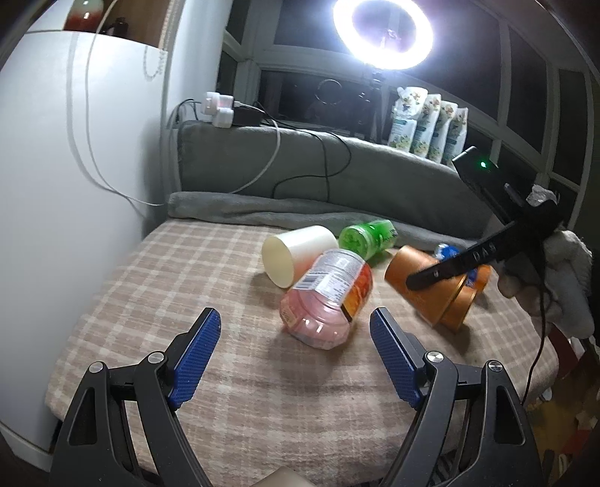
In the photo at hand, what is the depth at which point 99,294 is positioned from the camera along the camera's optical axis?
238 millimetres

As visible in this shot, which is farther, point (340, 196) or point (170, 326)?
point (340, 196)

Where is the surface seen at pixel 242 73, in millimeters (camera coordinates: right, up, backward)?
(-271, 891, -893)

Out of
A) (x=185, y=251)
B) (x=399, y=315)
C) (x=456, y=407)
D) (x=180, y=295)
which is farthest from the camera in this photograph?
(x=185, y=251)

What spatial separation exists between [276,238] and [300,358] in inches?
6.03

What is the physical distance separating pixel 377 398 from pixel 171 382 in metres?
0.21

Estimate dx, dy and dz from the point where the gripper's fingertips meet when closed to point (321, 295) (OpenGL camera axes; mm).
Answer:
(24, -7, -75)

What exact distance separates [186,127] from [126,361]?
0.46 m

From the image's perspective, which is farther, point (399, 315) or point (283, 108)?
point (283, 108)

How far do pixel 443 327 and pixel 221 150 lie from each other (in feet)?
1.74

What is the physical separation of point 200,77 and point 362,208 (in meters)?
0.60

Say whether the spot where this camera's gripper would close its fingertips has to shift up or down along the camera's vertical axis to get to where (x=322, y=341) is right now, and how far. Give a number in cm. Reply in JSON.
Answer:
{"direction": "down", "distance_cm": 6.3}

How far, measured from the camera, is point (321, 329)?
0.22 meters

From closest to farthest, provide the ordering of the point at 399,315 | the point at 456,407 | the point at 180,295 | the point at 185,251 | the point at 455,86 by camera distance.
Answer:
1. the point at 456,407
2. the point at 180,295
3. the point at 399,315
4. the point at 185,251
5. the point at 455,86

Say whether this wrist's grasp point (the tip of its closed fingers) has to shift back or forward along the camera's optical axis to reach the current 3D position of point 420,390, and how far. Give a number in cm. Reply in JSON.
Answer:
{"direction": "back", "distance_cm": 7.0}

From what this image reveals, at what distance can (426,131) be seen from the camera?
21.62 inches

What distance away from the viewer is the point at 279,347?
0.24 m

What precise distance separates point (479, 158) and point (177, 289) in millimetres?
384

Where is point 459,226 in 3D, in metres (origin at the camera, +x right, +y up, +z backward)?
(0.439, 0.063, -0.503)

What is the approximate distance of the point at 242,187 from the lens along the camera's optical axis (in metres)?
0.49

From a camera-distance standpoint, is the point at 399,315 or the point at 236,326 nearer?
the point at 236,326

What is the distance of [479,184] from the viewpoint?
0.499ft

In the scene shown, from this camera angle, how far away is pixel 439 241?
0.46 metres

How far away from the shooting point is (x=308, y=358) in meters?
0.23

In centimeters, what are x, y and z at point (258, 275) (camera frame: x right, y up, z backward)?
(-5.6, -3.9, -33.8)

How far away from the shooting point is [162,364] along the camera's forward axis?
0.07 metres

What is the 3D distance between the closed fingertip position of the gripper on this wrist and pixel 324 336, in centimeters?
11.1
